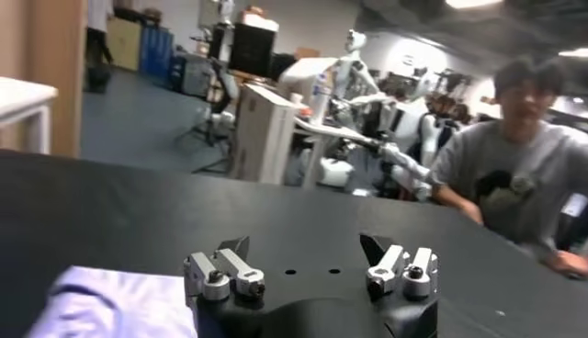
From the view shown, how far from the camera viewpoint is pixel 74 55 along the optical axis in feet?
5.503

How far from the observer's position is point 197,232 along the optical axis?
436 mm

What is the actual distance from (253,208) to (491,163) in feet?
3.395

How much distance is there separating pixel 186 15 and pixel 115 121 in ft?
13.359

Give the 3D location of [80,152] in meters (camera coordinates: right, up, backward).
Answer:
(-1.733, 0.147, -2.420)

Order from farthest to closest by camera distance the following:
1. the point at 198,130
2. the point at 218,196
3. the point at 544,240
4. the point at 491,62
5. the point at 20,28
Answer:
the point at 491,62 → the point at 198,130 → the point at 20,28 → the point at 544,240 → the point at 218,196

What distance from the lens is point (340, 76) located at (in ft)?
9.136

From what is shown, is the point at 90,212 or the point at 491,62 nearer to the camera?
the point at 90,212

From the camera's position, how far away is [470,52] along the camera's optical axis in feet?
20.210

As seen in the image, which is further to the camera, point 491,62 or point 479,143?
point 491,62

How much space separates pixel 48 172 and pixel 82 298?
31.0 cm

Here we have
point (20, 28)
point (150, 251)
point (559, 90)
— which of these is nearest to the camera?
point (150, 251)

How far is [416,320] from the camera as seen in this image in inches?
5.67

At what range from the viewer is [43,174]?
469 millimetres

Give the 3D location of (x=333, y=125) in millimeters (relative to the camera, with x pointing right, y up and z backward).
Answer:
(211, 246, -1660)

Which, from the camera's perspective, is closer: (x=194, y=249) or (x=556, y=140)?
(x=194, y=249)

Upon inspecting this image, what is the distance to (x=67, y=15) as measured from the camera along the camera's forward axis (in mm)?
1637

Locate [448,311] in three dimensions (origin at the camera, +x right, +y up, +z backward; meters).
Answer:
(0.214, -0.197, -0.416)

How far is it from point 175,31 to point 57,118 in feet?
17.833

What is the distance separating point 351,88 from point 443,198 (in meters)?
1.873

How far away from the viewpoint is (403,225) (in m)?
0.651

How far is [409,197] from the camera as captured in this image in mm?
2205

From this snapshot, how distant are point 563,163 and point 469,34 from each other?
629.7cm
